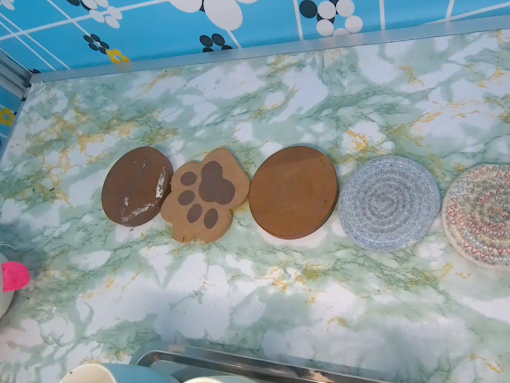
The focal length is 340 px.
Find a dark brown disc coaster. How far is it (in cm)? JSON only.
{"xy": [295, 182], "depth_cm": 40.8}
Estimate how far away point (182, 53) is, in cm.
57.9
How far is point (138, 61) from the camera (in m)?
0.613
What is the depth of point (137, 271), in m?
0.448
